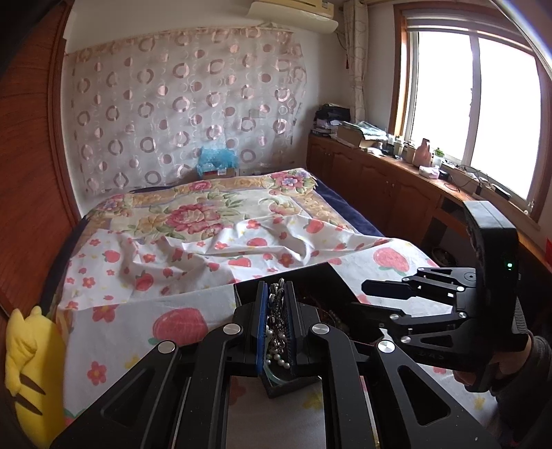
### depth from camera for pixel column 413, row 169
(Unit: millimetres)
around 1255 mm

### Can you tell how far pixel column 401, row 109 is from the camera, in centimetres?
around 145.3 cm

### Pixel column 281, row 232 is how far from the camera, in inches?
around 34.4 in

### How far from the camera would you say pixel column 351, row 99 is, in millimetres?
around 1767 mm

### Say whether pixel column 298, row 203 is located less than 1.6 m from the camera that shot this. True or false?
true

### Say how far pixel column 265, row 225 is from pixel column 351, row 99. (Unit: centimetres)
around 178.1 cm

